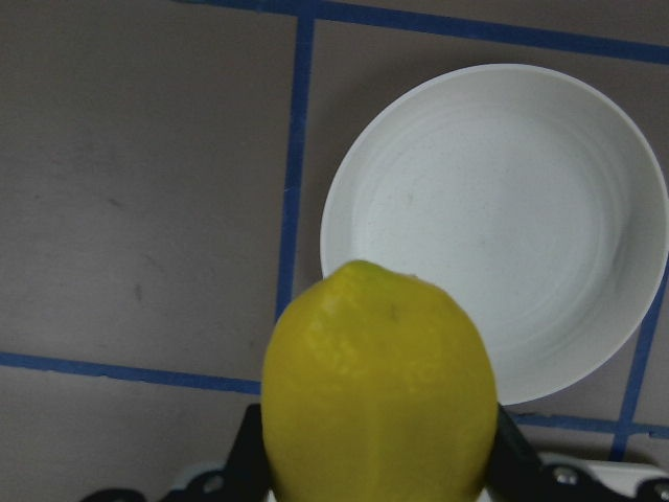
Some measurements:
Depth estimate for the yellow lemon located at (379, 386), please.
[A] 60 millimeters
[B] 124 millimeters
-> [B] 124 millimeters
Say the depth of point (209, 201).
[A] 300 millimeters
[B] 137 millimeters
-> [A] 300 millimeters
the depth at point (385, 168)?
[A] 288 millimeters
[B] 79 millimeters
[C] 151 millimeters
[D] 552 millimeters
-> [A] 288 millimeters
